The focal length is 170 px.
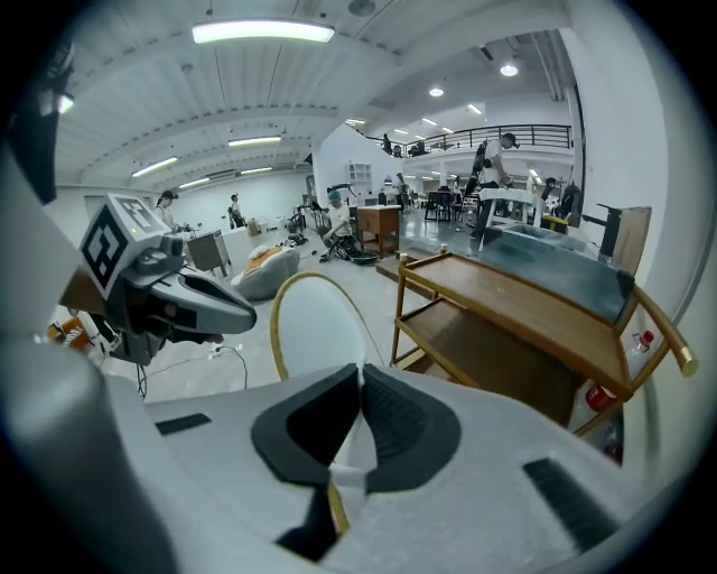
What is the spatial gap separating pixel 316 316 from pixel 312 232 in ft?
17.477

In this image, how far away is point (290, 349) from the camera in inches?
4.90

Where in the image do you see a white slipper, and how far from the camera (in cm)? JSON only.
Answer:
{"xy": [319, 324], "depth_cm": 13.4}

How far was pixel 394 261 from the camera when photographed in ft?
7.219

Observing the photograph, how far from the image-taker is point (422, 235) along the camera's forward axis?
266.2 cm

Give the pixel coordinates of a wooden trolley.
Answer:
[528, 324]

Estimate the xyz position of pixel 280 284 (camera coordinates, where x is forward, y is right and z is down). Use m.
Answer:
(1.737, -0.876, 0.043)

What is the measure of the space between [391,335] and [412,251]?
140.7 cm

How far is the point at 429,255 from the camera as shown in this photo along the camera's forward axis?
2.072 meters

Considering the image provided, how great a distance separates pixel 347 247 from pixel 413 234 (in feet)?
3.785

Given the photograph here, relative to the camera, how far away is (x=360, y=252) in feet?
8.481

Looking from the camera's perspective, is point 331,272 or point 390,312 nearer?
point 390,312

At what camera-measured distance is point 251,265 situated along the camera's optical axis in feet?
5.551

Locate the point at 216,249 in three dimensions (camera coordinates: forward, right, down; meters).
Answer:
(2.217, -2.334, -0.500)

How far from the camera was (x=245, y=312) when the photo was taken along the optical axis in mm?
152

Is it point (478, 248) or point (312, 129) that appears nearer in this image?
point (478, 248)

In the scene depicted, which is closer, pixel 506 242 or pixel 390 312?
pixel 506 242

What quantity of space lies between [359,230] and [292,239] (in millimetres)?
1815

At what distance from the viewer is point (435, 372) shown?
0.813 meters
